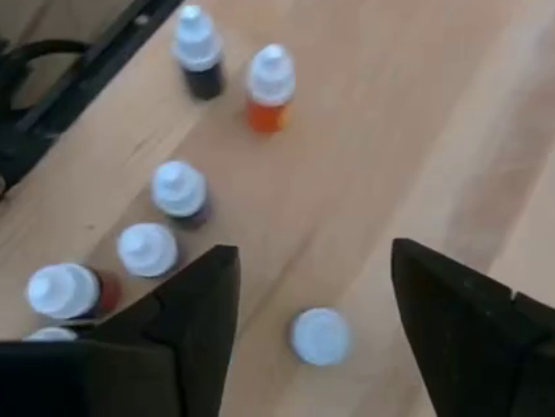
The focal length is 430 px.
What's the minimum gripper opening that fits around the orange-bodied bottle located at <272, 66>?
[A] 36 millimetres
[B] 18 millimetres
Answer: B
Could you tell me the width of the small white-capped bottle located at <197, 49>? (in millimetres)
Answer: 18 millimetres
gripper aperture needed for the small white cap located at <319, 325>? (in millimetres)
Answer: 18 millimetres
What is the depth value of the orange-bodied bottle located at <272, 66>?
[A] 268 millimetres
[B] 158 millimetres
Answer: B
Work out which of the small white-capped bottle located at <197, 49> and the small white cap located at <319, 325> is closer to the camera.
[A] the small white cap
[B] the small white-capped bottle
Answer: A
